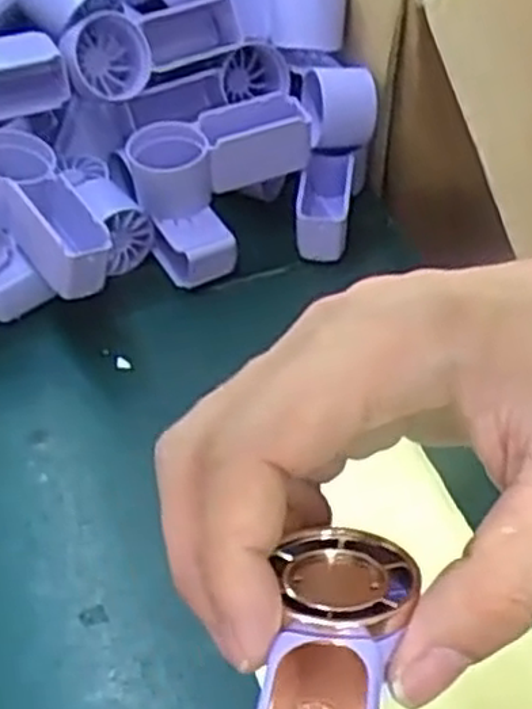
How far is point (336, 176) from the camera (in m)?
0.468
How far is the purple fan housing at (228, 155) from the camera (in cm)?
47.1
